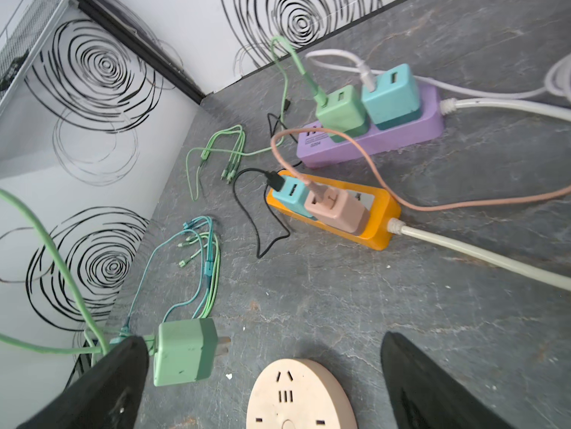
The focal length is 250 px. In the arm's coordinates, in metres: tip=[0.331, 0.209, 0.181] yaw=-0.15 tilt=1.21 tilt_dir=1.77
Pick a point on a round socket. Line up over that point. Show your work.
Round socket: at (300, 395)
Spot straight below the gripper: (404, 367)
Error right in the image ≈ -0.083 m
Error up in the image ≈ -0.018 m
Image right, in the arm's axes = (cos(yaw), sin(yaw)) = (cos(-0.15), sin(-0.15)) = (0.989, -0.149)
Image up, in the arm's axes = (-sin(yaw), cos(yaw)) = (0.149, 0.989)
Move = error right × image right + error up × image up = -0.083 × (0.989, -0.149) + (-0.018) × (0.149, 0.989) = (-0.085, -0.005) m
Target = tip + move = (0.331, 0.209) + (-0.085, -0.005) = (0.246, 0.204) m
Distance to move = √((-0.085)² + (-0.005)²) = 0.085 m
Lined up before moving (within 0.02 m)? 0.085 ≥ 0.02, so no
